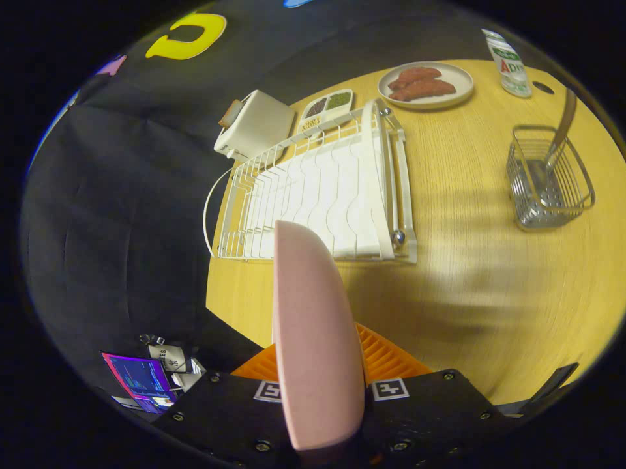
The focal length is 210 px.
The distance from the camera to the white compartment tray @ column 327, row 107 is 17 inches.
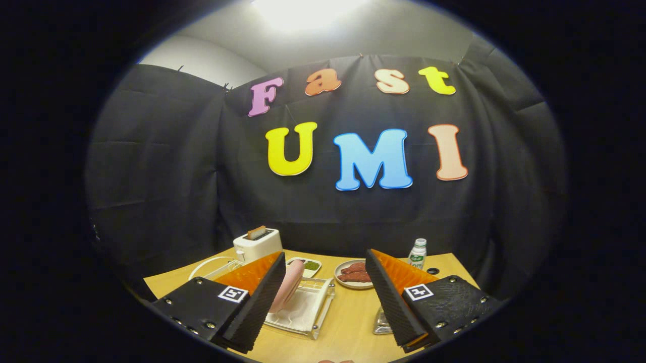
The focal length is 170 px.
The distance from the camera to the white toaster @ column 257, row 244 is 21 inches.
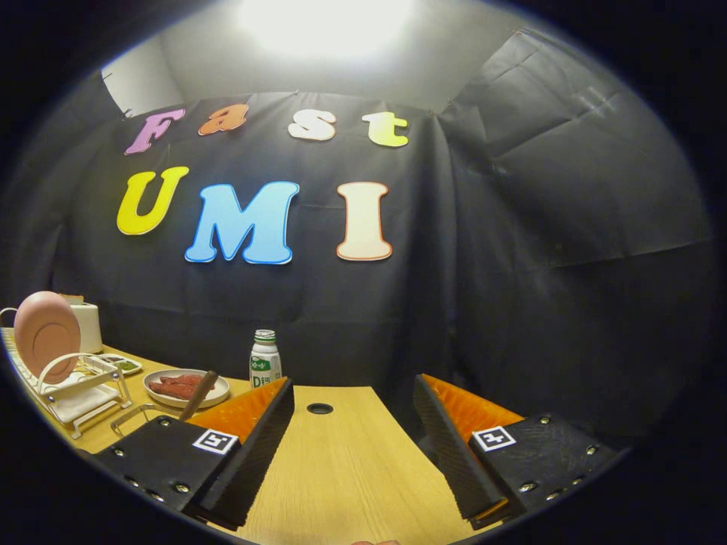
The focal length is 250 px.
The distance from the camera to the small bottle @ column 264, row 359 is 14 inches.
